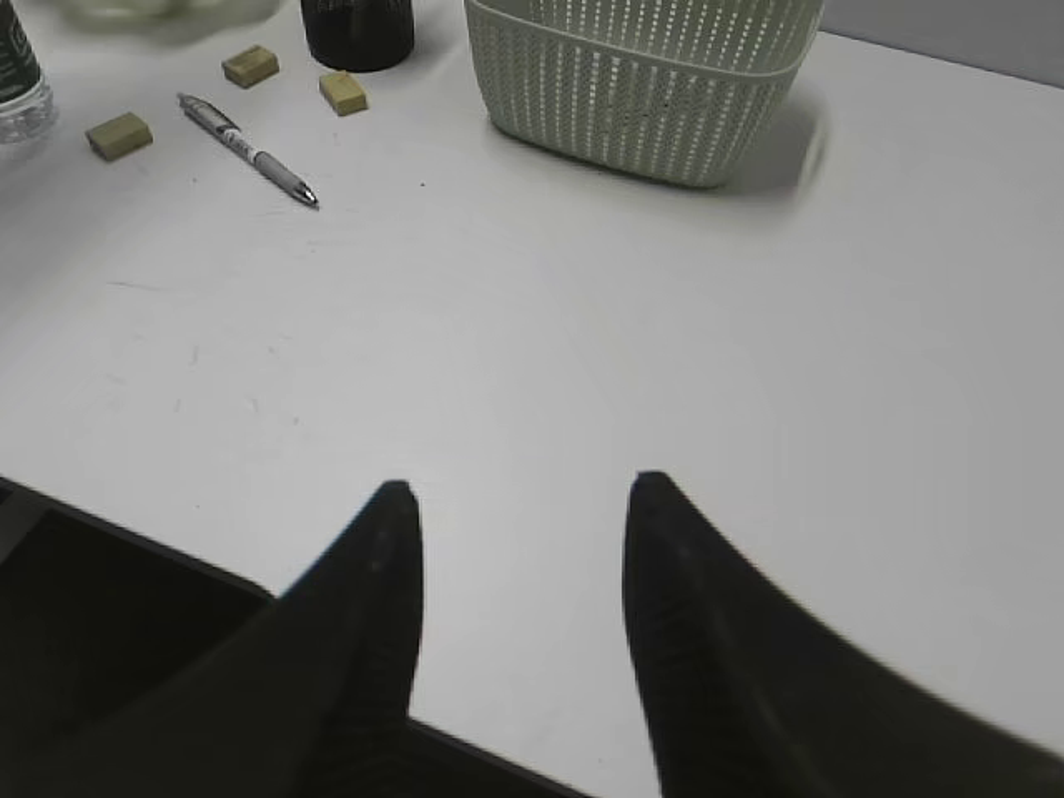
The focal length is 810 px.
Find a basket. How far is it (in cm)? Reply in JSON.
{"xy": [640, 68], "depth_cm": 45.2}
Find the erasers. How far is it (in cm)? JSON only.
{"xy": [118, 135], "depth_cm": 51.3}
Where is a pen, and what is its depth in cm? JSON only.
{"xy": [245, 145], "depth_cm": 52.0}
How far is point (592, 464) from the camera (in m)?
0.390
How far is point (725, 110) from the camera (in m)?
0.459
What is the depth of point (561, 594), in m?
0.351
